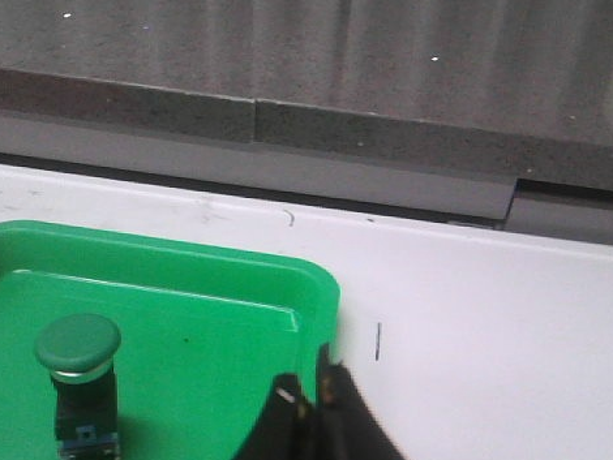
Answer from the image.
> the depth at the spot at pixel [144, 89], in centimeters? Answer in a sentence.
The spot at pixel [144, 89] sits 52.8 cm from the camera.
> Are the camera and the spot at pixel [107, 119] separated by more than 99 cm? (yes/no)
no
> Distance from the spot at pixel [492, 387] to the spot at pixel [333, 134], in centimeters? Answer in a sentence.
The direct distance between the spot at pixel [333, 134] and the spot at pixel [492, 387] works out to 23.8 cm.
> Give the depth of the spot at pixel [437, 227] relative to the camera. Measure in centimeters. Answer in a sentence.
The distance from the camera to the spot at pixel [437, 227] is 56.4 cm.
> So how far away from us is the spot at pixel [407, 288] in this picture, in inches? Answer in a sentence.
The spot at pixel [407, 288] sits 19.1 in from the camera.
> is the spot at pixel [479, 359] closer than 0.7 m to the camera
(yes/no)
yes
